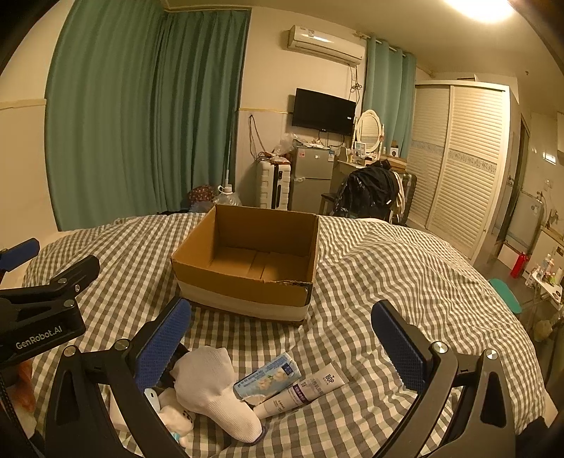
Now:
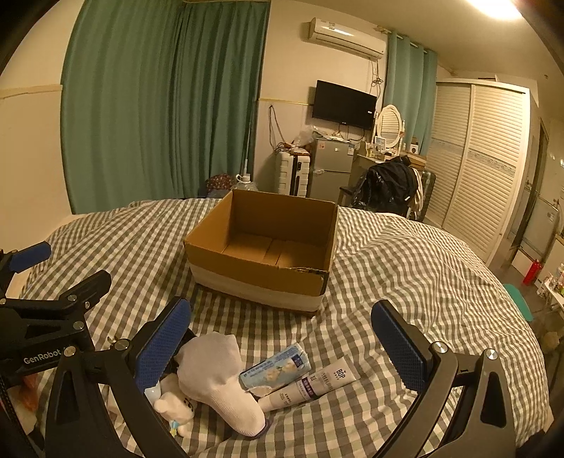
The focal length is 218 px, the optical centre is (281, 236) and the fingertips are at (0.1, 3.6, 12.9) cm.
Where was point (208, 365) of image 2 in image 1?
[203, 377]
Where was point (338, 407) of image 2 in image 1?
[330, 410]
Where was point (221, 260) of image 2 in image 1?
[207, 276]
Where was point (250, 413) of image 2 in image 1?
[247, 421]
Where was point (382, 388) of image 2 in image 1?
[370, 390]
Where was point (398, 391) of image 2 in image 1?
[386, 391]
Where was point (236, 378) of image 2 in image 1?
[230, 388]
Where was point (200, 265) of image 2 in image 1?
[187, 281]
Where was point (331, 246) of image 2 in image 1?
[314, 256]
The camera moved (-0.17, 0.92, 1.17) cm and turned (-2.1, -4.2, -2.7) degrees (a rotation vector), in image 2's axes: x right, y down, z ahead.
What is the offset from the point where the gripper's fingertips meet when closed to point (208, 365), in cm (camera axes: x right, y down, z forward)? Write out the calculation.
Match in image 1: (203, 377)
Lens distortion: too large to triangulate
Estimated depth ~ 18.1 cm
Right of the camera ~ -7.2 cm
Down from the camera ~ 12.9 cm
From the fingertips = (right, down, depth) - fingertips = (-7.2, 12.9, 18.1) - (0.1, 3.6, 12.9) = (-7.3, 9.3, 5.2) cm
Would closing now pinch that exact spot? no
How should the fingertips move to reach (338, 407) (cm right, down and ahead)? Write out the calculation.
Match in image 1: (330, 410)
Lens distortion: too large to triangulate
Estimated depth ~ 15.5 cm
Right of the camera ~ 5.5 cm
Down from the camera ~ 16.4 cm
From the fingertips = (right, down, depth) - fingertips = (5.5, 16.4, 15.5) - (0.1, 3.6, 12.9) = (5.4, 12.8, 2.6) cm
Would closing now pinch that exact spot? no
